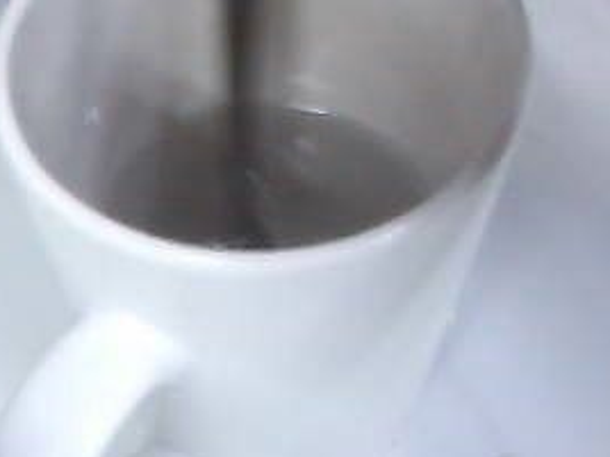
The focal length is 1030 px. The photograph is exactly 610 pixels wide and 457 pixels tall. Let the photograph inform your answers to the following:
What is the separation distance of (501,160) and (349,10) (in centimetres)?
6.0

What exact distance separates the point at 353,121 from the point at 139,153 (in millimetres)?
45

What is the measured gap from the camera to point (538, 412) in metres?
0.258

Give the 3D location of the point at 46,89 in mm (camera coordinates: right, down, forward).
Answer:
(-44, -24, 173)

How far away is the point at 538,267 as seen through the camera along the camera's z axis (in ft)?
0.919

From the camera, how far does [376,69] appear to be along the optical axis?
0.201 metres

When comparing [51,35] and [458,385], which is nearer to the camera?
[51,35]

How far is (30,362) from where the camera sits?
26.2 centimetres

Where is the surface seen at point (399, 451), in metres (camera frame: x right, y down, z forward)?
(0.022, 0.052, 0.252)

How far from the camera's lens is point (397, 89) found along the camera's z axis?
0.199m

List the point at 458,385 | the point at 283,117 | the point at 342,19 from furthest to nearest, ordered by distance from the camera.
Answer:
the point at 458,385 → the point at 283,117 → the point at 342,19

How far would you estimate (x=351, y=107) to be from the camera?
8.36 inches

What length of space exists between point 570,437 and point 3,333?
142 millimetres

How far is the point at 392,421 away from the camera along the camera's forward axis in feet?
0.731

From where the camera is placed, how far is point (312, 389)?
0.174 meters

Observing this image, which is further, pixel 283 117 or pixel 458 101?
pixel 283 117

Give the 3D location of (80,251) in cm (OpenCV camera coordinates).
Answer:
(-3.2, 0.3, 14.7)

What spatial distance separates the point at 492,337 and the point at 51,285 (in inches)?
4.55

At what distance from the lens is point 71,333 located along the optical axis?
0.519 feet

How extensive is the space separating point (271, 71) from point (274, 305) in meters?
0.078

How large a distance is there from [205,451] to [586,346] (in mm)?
111

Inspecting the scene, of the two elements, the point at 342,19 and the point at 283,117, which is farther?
the point at 283,117

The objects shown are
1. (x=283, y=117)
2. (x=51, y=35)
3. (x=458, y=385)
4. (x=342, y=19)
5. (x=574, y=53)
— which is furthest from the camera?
(x=574, y=53)
